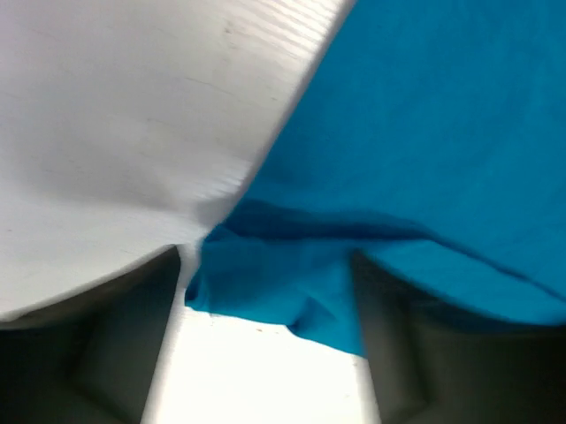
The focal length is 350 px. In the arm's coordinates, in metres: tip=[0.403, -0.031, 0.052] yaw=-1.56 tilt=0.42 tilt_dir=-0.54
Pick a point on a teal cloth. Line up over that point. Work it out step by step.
Teal cloth: at (417, 155)
Spot straight below the gripper: (251, 216)
Error right in the image ≈ 0.086 m
Error up in the image ≈ 0.027 m
Image right, in the arm's axes = (cos(yaw), sin(yaw)) = (cos(-1.56), sin(-1.56)) = (0.011, -1.000)
Image up, in the arm's axes = (-sin(yaw), cos(yaw)) = (1.000, 0.011)
Move = error right × image right + error up × image up = 0.086 × (0.011, -1.000) + 0.027 × (1.000, 0.011) = (0.028, -0.086) m
New position = tip + move = (0.403, -0.031) + (0.028, -0.086) = (0.431, -0.117) m
Length of the move = √(0.028² + (-0.086)²) = 0.090 m
Already lined up (within 0.02 m)? 0.090 ≥ 0.02, so no
